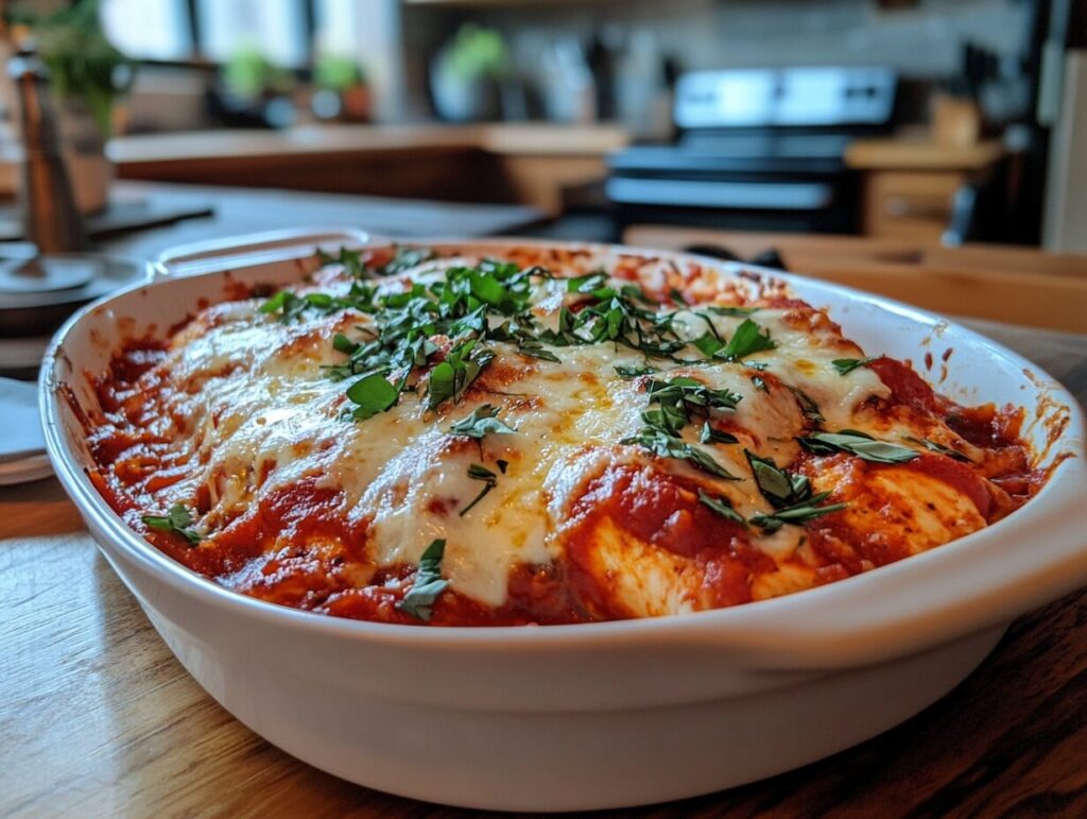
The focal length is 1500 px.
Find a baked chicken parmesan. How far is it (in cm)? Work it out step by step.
Pixel: (535, 443)
Opposite edges: (91, 429), (1024, 449)
Span in the image = √((1024 − 91)² + (449 − 429)²) = 933 px
Actual span ≈ 25.0 cm
Distance = focal length × actual span ÷ span in the image = 1500 × 25.0 ÷ 933 = 40.2 cm
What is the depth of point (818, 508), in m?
0.375
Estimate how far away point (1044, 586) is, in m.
0.336
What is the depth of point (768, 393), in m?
0.407
